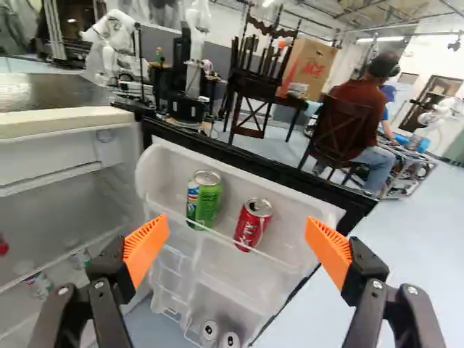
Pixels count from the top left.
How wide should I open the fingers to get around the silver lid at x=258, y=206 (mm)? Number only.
34

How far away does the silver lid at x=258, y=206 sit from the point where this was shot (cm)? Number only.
32.4

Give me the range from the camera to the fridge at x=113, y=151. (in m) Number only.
0.447

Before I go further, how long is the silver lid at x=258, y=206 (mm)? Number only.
49

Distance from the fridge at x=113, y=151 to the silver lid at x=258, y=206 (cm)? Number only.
40.3

